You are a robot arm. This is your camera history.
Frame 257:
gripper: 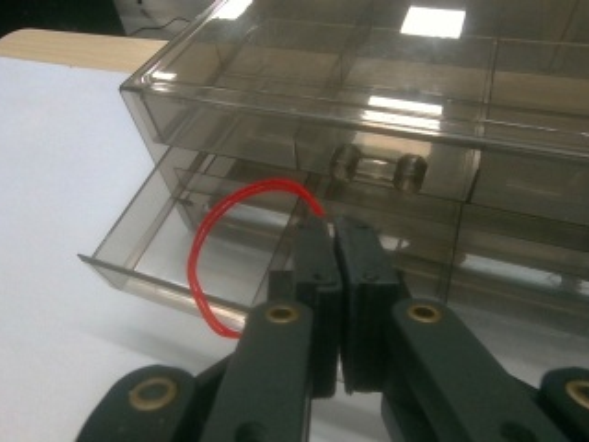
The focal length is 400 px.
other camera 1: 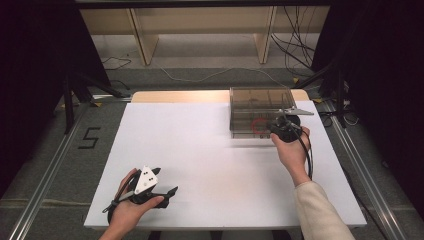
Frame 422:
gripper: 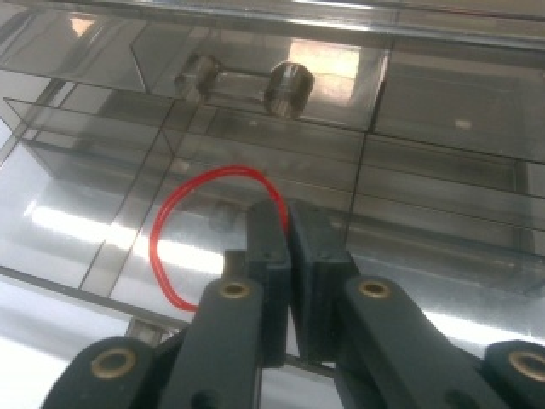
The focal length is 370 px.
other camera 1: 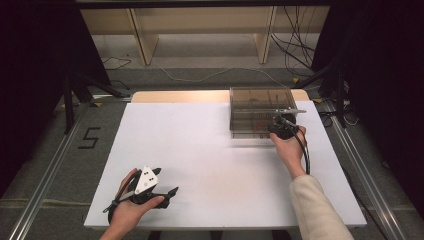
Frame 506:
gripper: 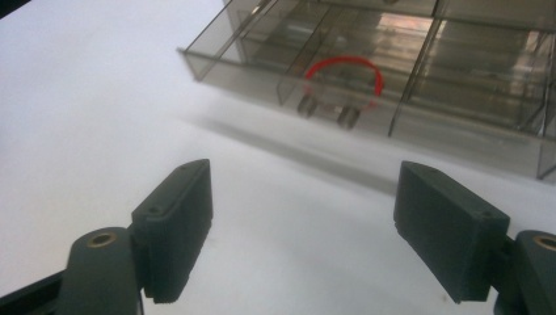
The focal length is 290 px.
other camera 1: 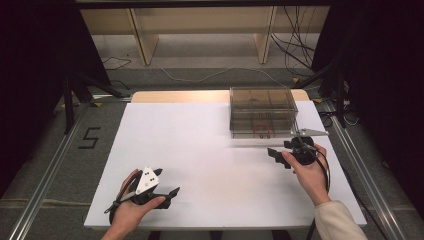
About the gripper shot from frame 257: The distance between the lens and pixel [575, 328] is 19.2 cm.
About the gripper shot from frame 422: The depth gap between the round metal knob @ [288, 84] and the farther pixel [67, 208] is 8.5 cm.
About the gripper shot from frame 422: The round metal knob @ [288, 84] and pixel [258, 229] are 3.8 cm apart.
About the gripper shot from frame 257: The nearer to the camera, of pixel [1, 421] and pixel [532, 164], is pixel [532, 164].
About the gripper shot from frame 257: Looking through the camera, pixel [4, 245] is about 26.2 cm away.
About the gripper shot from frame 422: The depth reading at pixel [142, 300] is 15.6 cm.
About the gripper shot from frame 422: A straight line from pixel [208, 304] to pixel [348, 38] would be 6.5 cm long.
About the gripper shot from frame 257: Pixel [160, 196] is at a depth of 20.9 cm.
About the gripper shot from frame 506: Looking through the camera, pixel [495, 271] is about 6.6 cm away.
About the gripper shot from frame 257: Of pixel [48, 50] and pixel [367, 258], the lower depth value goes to pixel [367, 258].
